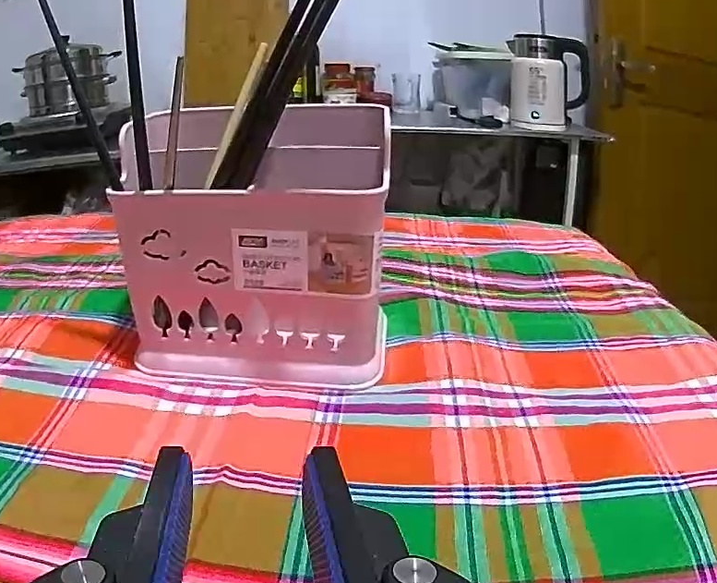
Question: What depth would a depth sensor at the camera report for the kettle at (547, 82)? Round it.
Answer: approx. 127 cm

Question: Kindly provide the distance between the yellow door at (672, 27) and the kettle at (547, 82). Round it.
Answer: approx. 52 cm

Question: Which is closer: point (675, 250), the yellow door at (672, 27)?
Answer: the yellow door at (672, 27)

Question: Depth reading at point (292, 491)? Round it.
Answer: approx. 23 cm

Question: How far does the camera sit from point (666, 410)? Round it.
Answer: approx. 28 cm

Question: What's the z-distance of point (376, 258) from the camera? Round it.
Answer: approx. 28 cm

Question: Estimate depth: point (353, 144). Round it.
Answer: approx. 34 cm

